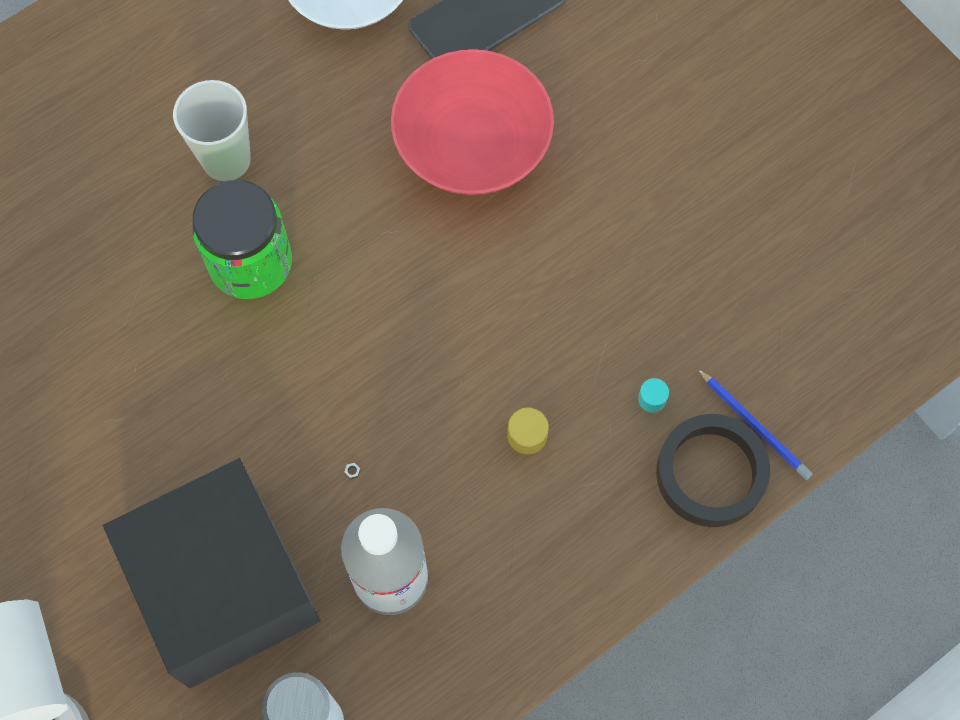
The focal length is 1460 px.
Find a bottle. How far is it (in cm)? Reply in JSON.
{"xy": [385, 560], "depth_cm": 116.6}
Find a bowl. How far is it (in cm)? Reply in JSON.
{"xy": [472, 121], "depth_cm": 146.7}
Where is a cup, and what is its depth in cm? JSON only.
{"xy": [213, 122], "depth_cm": 143.3}
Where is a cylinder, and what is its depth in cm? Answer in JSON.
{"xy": [653, 395], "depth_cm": 134.9}
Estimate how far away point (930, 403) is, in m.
2.01
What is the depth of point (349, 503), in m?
1.34
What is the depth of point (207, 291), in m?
1.41
